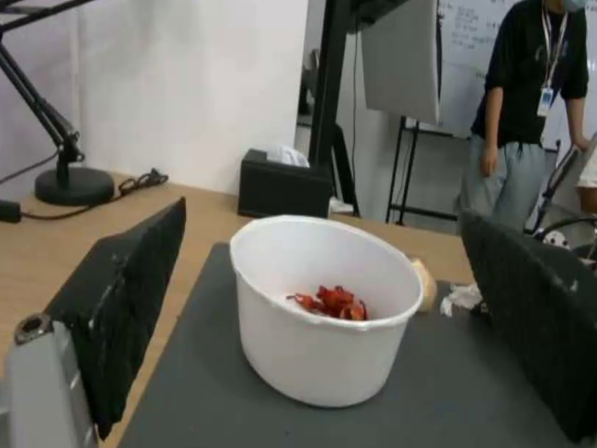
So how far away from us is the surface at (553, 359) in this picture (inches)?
3.7 inches
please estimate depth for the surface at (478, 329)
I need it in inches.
21.3 inches
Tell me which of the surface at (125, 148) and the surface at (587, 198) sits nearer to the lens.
the surface at (125, 148)
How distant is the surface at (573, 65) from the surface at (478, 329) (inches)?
84.0 inches
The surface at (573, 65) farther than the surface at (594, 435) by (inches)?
76.4 inches
